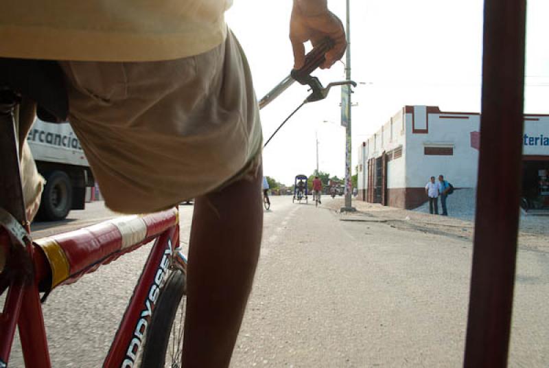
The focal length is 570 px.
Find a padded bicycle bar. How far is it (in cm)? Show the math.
Position in the image: (99, 245)
Edge pixels: (37, 272), (177, 213)
Size in the image = √((177 − 37)² + (272 − 213)²) = 152 px
Physical size ≈ 28.3 cm
Depth = focal length × physical size ÷ size in the image = 570 × 28.3 ÷ 152 = 106.1 cm
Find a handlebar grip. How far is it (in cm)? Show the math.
Position in the image: (313, 60)
Edge pixels: (296, 80), (331, 39)
Size in the image = √((331 − 296)² + (80 − 39)²) = 54 px
Physical size ≈ 10.4 cm
Depth = focal length × physical size ÷ size in the image = 570 × 10.4 ÷ 54 = 109.8 cm
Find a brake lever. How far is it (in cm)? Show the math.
Position in the image: (323, 90)
Edge pixels: (305, 99), (354, 81)
Size in the image = √((354 − 305)² + (99 − 81)²) = 52 px
Physical size ≈ 10.6 cm
Depth = focal length × physical size ÷ size in the image = 570 × 10.6 ÷ 52 = 116.2 cm
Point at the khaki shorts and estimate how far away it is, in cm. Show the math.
Position in the image: (165, 125)
Edge pixels: (76, 133), (259, 117)
Size in the image = √((259 − 76)² + (133 − 117)²) = 184 px
Physical size ≈ 27.4 cm
Depth = focal length × physical size ÷ size in the image = 570 × 27.4 ÷ 184 = 84.9 cm
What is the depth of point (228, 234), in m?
0.94
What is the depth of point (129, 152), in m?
0.87
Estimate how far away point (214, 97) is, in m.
0.85
